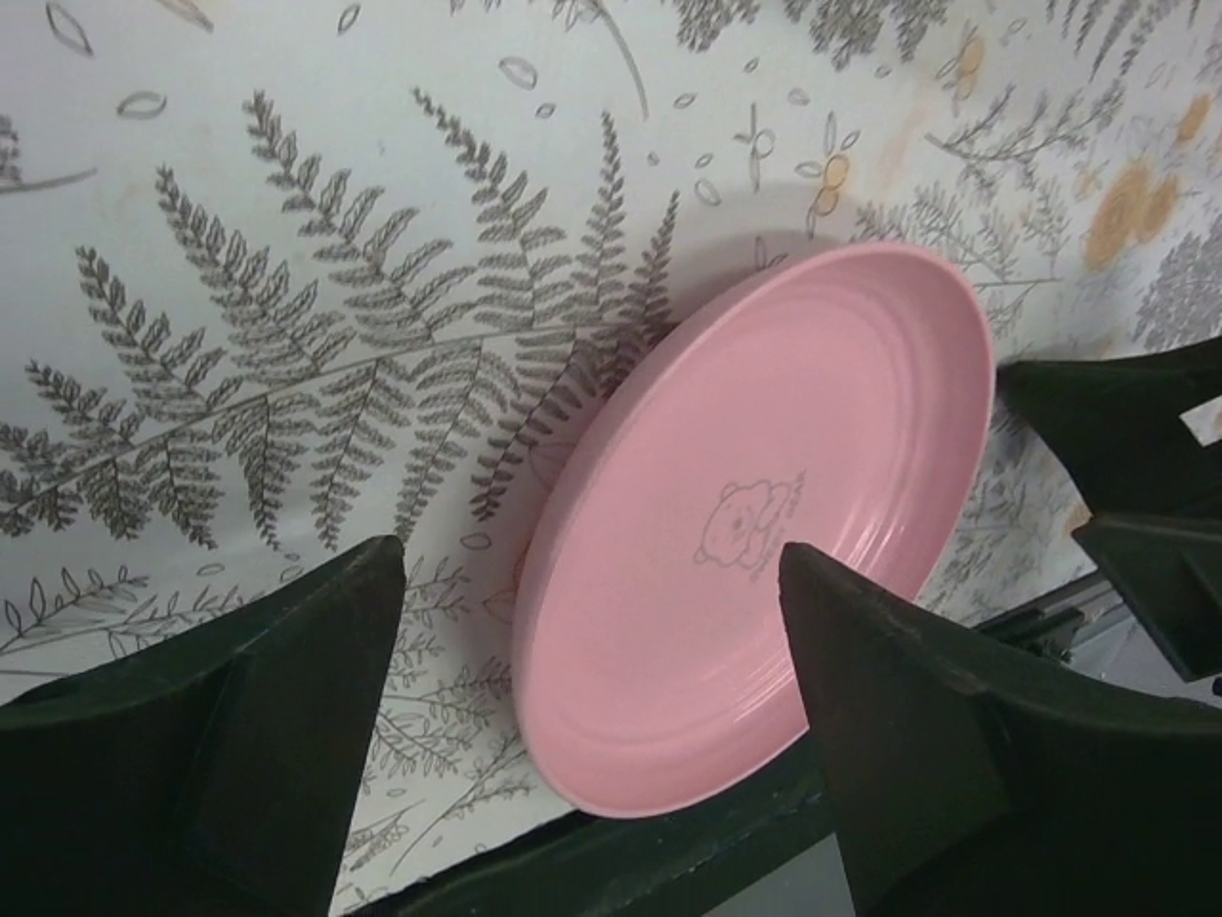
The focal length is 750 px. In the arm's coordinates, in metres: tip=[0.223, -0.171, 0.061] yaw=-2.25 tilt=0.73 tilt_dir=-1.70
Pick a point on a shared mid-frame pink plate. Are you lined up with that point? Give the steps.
Shared mid-frame pink plate: pixel (762, 533)
Going straight down, the gripper lands at: (473, 461)
Error right in the image: about 0.103 m
Error up in the image: about -0.061 m
Image right, in the arm's axes = (cos(yaw), sin(yaw)) = (cos(-2.25), sin(-2.25)) = (-0.628, -0.778)
Image up, in the arm's axes = (-sin(yaw), cos(yaw)) = (0.778, -0.628)
Move = error right * image right + error up * image up = 0.103 * (-0.628, -0.778) + (-0.061) * (0.778, -0.628) = (-0.112, -0.042) m
Goal = tip + move = (0.223, -0.171) + (-0.112, -0.042) = (0.111, -0.213) m
Distance to move = sqrt((-0.112)^2 + (-0.042)^2) = 0.120 m
Lined up (within 0.02 m)? 0.120 >= 0.02, so no
